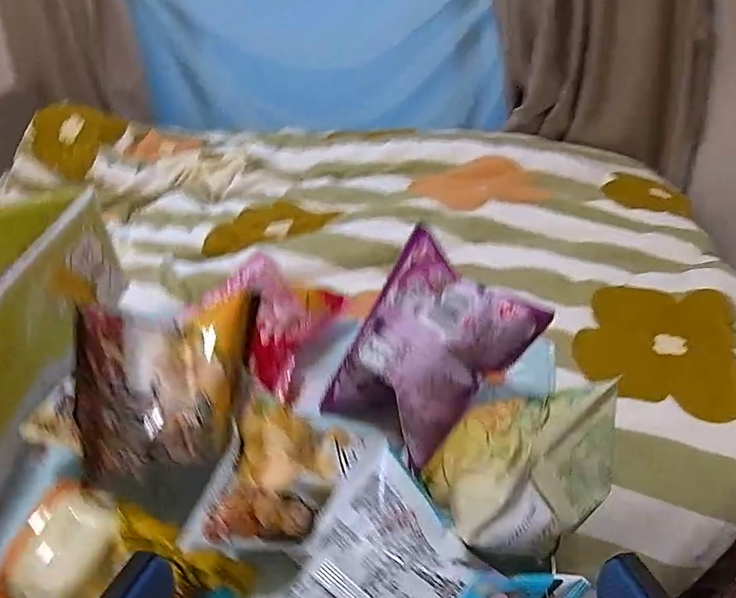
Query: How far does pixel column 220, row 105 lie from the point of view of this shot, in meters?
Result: 1.582 m
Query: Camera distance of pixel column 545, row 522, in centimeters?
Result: 18.0 cm
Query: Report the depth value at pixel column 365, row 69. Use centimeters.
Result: 145.7 cm
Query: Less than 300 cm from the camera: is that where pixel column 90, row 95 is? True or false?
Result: true
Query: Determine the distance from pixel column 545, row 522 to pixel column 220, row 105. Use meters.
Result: 1.698 m
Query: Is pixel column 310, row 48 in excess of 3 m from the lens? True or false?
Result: false
